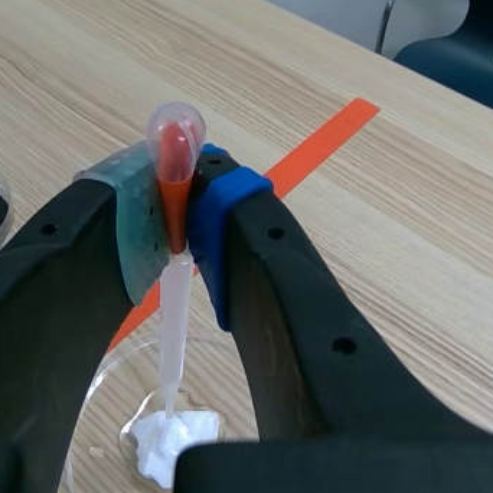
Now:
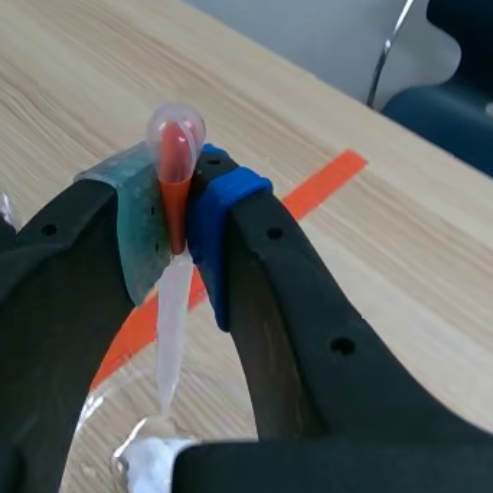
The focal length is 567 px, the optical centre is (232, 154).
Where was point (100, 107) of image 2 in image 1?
[90, 69]
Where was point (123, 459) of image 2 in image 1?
[131, 435]
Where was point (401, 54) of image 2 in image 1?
[406, 7]
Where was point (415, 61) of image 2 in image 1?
[421, 13]
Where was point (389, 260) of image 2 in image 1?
[410, 209]
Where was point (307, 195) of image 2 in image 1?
[317, 147]
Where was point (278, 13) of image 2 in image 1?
out of view
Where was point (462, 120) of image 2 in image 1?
[473, 72]
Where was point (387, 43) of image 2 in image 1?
out of view
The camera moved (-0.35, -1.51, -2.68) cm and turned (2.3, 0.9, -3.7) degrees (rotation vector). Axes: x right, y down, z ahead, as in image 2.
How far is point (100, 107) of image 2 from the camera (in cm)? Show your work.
Same point in image 1: (90, 69)
Lens distortion: small
Corrected for the turn = (90, 69) rotated by (-2.3, -0.9, 3.7) degrees = (86, 83)
Shift in y = 83 - 107 = -24 px
Pixels from centre = 83 - 154 = -71 px
Depth = (focal length × move down - pixels from centre × move ahead) / shift = (567 × (-1.51) - (-71) × (-2.68)) / (-24) = (-856.17 - 190.28) / (-24) = -1046.45 / (-24) = 43.6 cm
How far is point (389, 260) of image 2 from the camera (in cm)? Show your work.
Same point in image 1: (410, 209)
Lens distortion: small
Corrected for the turn = (410, 209) rotated by (-2.3, -0.9, 3.7) degrees = (397, 243)
Shift in y = 243 - 260 = -17 px
Pixels from centre = 243 - 154 = 89 px
Depth = (focal length × move down - pixels from centre × move ahead) / shift = (567 × (-1.51) - 89 × (-2.68)) / (-17) = (-856.17 - (-238.52)) / (-17) = -617.65 / (-17) = 36.3 cm
